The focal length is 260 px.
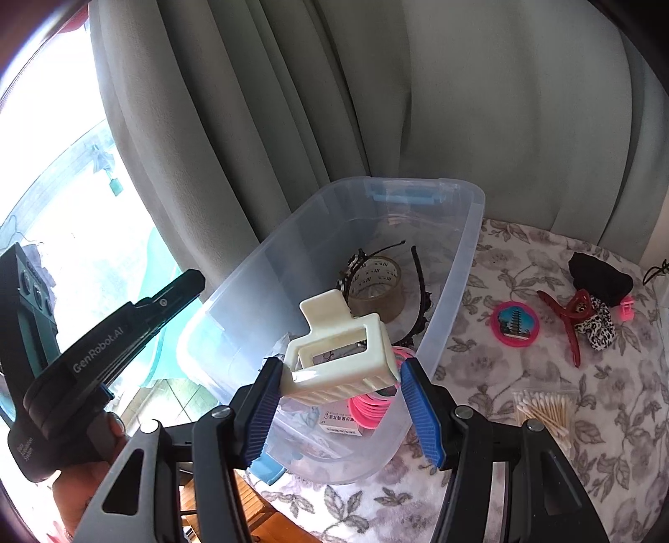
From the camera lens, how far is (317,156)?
15.69 inches

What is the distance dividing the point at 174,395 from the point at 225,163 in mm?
1206

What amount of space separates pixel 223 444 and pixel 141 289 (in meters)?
1.254

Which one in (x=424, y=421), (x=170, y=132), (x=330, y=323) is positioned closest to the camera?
(x=424, y=421)

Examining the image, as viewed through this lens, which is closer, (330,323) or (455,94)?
(330,323)

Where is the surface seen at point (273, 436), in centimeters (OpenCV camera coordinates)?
(-3.7, 8.0, 12.5)

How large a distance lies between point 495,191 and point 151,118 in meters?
0.490

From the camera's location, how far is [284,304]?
308 millimetres

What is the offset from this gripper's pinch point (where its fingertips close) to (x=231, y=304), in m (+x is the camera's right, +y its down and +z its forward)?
(-0.110, -0.026, 0.115)

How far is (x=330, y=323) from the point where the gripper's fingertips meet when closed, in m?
0.022

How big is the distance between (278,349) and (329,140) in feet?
1.177

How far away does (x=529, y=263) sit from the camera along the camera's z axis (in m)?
0.333

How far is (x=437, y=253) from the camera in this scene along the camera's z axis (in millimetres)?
413

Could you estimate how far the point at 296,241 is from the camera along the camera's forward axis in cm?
30.2

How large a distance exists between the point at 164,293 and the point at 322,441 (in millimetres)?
228

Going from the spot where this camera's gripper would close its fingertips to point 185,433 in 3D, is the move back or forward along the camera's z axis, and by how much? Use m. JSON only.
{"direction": "back", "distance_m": 0.063}

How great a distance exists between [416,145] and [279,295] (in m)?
0.343

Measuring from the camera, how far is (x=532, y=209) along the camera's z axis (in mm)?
342

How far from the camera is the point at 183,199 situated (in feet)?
0.656

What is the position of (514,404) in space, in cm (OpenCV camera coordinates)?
(19.1, 12.1, 21.3)

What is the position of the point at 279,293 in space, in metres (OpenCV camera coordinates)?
(-0.071, 0.000, 0.296)

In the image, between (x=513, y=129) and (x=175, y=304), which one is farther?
(x=513, y=129)

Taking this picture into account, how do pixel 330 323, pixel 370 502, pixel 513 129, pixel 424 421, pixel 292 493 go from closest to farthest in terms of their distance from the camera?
pixel 424 421
pixel 330 323
pixel 370 502
pixel 292 493
pixel 513 129

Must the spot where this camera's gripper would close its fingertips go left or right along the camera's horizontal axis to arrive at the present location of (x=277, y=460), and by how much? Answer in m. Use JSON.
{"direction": "left", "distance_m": 0.034}

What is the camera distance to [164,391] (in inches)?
40.66

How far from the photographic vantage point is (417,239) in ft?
1.107

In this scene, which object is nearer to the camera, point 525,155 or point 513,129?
point 513,129
